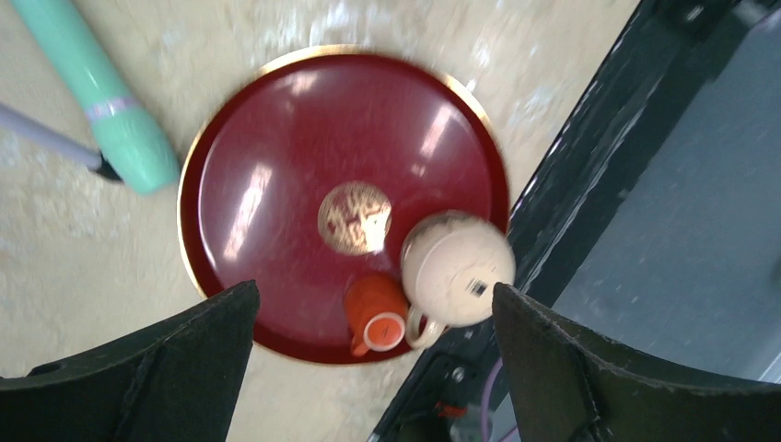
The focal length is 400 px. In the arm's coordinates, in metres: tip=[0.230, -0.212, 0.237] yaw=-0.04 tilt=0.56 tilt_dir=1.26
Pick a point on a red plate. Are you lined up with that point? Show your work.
Red plate: at (345, 149)
Spot straight below the gripper: (342, 175)
Offset right in the image ≈ 0.003 m
Offset up in the image ≈ 0.023 m
Image right, in the arm's axes = (cos(yaw), sin(yaw)) = (cos(-0.04), sin(-0.04)) = (0.999, -0.040)
Image up, in the arm's axes = (-sin(yaw), cos(yaw)) = (0.040, 0.999)
Move = offset right * image right + offset up * image up = 0.003 * (0.999, -0.040) + 0.023 * (0.040, 0.999) = (0.004, 0.023) m
Target = tip + move = (0.230, -0.212) + (0.004, 0.023) = (0.234, -0.189) m
Length of the move = sqrt(0.004^2 + 0.023^2) = 0.023 m
Lined up (within 0.02 m)? 0.023 >= 0.02, so no
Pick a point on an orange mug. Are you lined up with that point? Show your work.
Orange mug: at (375, 299)
Spot straight below the gripper: (342, 175)
Offset right in the image ≈ 0.026 m
Offset up in the image ≈ -0.114 m
Image right, in the arm's axes = (cos(yaw), sin(yaw)) = (cos(-0.04), sin(-0.04)) = (0.999, -0.040)
Image up, in the arm's axes = (-sin(yaw), cos(yaw)) = (0.040, 0.999)
Move = offset right * image right + offset up * image up = 0.026 * (0.999, -0.040) + (-0.114) * (0.040, 0.999) = (0.021, -0.115) m
Target = tip + move = (0.230, -0.212) + (0.021, -0.115) = (0.251, -0.327) m
Length of the move = sqrt(0.021^2 + (-0.115)^2) = 0.117 m
Lined up (within 0.02 m)? 0.117 >= 0.02, so no
